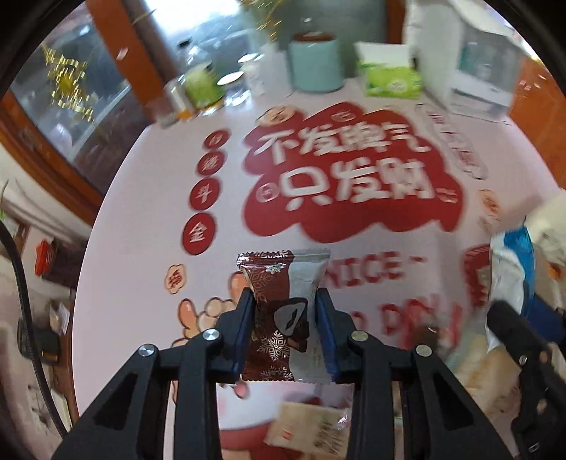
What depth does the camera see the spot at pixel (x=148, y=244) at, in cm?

28.4 centimeters

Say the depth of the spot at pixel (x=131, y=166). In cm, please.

40.1 centimeters

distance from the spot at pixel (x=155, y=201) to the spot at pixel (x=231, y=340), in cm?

33.2 centimeters

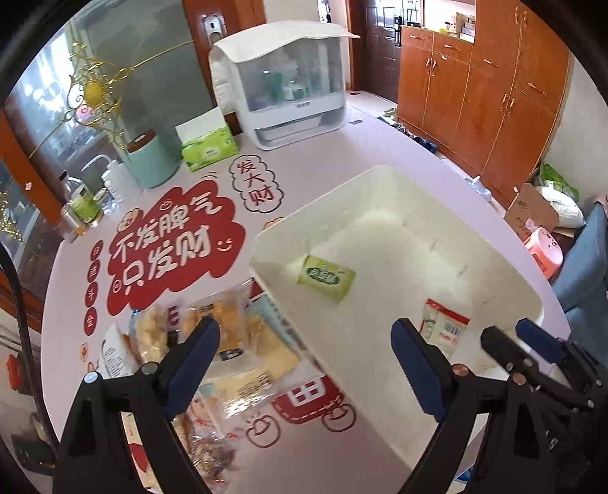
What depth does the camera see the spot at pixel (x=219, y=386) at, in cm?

22.6 centimeters

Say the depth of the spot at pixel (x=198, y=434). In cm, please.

21.7 centimeters

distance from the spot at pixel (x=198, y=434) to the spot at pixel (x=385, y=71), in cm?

330.5 centimeters

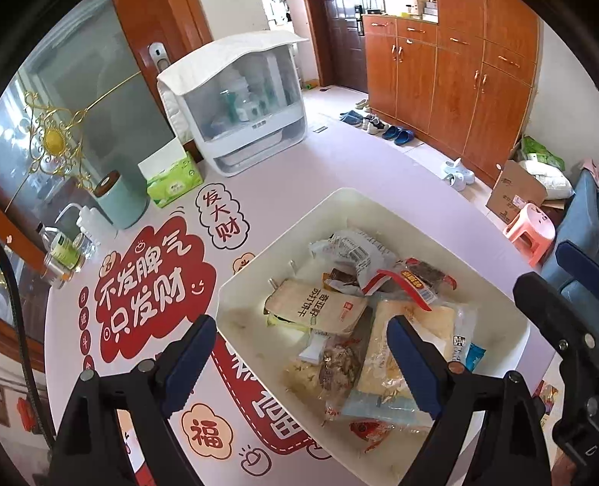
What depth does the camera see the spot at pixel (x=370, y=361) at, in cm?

20.1 centimeters

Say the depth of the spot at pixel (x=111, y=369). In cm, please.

29.0 centimeters

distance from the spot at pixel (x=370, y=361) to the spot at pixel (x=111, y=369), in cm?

45.6 centimeters

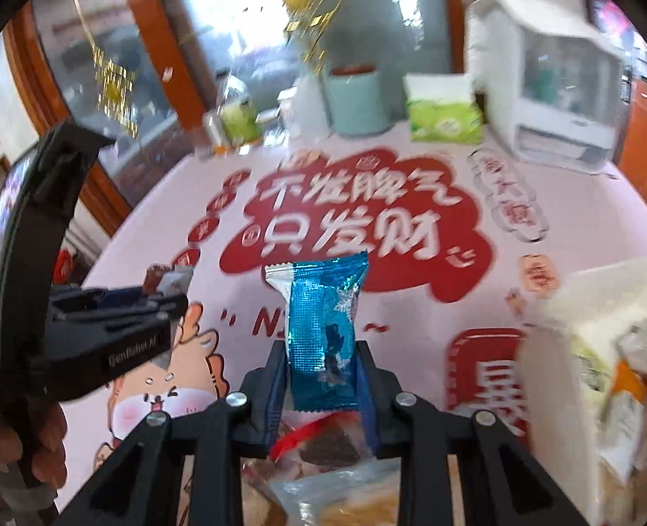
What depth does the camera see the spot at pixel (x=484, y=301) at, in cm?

21.3 centimeters

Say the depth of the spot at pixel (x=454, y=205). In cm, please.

30.1 centimeters

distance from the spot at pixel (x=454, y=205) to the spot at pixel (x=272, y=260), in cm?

23.1 centimeters

